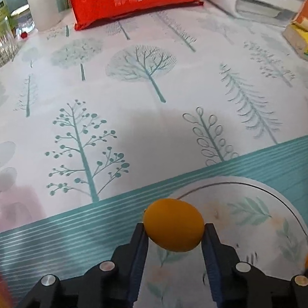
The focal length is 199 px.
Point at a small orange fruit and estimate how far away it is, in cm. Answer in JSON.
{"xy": [173, 225], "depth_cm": 10.6}
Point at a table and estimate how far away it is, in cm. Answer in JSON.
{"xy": [140, 141], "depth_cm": 19.2}
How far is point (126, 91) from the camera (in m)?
0.213
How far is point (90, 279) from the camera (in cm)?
6.9
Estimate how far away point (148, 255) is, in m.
0.157
